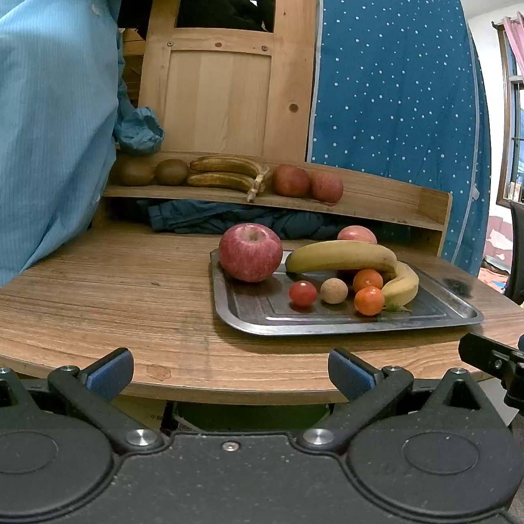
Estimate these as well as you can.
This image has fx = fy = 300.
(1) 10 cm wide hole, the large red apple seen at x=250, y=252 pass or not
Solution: Yep.
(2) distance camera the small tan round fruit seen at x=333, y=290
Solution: 27.8 cm.
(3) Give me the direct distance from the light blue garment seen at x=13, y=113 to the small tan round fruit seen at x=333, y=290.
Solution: 39.6 cm.
